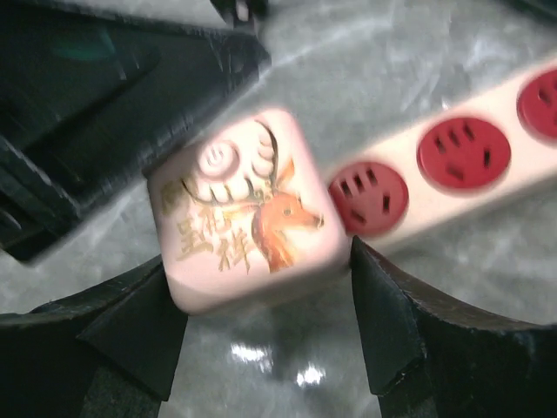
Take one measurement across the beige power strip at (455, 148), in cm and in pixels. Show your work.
Actual span ≈ 4.3 cm
Edges: (439, 114), (484, 208)
Span in pixels = sqrt((484 - 439)^2 + (208 - 114)^2) = 104 px
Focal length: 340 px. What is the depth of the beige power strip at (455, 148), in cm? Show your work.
Distance from the camera = focal length * actual span / span in pixels = 340 * 4.3 / 104 = 14.1 cm
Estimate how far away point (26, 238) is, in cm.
8.8
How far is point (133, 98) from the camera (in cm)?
9.6
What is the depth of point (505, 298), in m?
0.14
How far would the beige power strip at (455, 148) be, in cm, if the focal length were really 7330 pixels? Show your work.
Distance from the camera = focal length * actual span / span in pixels = 7330 * 4.3 / 104 = 303.1 cm
